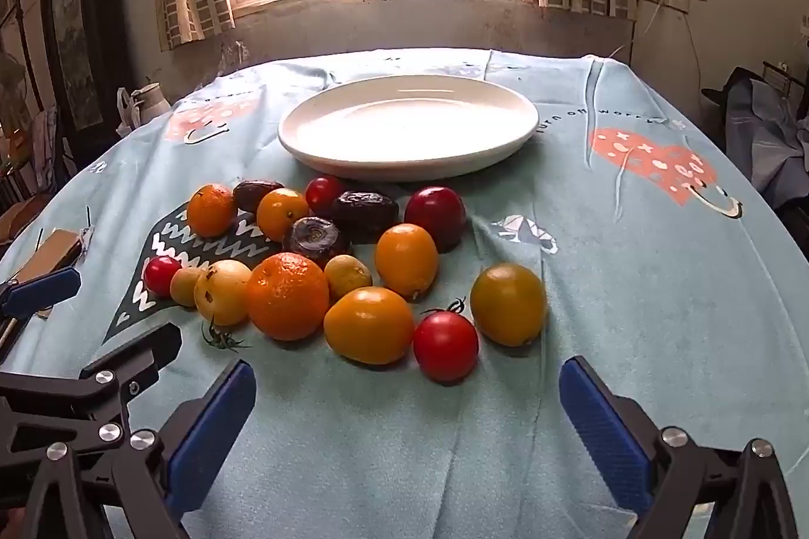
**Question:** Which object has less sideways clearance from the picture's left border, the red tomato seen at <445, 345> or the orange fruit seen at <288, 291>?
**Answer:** the orange fruit

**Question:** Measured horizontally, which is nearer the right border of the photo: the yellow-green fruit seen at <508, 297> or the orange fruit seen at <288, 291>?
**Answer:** the yellow-green fruit

